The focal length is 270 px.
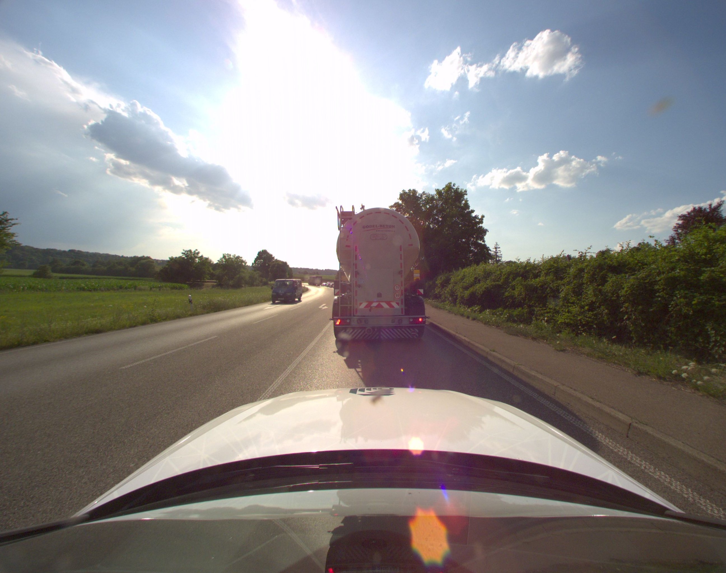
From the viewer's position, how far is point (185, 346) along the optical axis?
6.88 meters

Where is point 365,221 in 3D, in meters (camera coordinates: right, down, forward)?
(-0.08, -1.77, 7.67)

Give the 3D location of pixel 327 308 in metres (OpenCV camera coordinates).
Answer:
(-2.75, 1.57, 18.14)

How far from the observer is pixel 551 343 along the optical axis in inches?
242

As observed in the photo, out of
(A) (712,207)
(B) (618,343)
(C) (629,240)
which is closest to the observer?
(B) (618,343)

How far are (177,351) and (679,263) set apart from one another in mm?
10578

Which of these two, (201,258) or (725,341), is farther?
(201,258)

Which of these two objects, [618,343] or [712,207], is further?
[712,207]

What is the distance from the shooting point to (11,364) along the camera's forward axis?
5.41 meters

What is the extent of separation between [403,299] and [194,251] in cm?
8186

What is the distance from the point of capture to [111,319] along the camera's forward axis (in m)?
10.1

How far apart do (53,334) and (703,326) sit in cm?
1486

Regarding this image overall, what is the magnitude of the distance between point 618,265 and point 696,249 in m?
1.51

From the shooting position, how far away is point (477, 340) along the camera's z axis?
6803 millimetres

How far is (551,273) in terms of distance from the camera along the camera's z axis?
876 cm

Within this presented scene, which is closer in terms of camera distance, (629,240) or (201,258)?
(629,240)

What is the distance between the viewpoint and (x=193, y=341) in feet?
24.5

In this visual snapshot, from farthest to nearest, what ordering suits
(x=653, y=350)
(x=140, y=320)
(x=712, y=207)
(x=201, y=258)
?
(x=201, y=258) > (x=712, y=207) > (x=140, y=320) > (x=653, y=350)

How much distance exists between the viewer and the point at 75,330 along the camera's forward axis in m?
8.45

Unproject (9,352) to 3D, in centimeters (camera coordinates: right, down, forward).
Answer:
(-831, 155, 630)

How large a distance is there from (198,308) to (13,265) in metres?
30.7

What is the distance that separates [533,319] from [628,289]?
2141 millimetres

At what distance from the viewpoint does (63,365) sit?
207 inches
